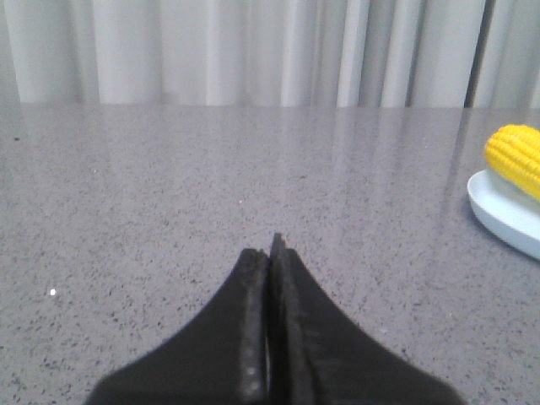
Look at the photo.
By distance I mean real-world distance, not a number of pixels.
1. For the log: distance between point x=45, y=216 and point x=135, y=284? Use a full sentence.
The direct distance between point x=45, y=216 and point x=135, y=284 works out to 129 mm.
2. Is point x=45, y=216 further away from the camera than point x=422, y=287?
Yes
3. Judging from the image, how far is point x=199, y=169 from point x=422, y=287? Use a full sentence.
Going straight from point x=199, y=169 to point x=422, y=287 covers 260 mm.
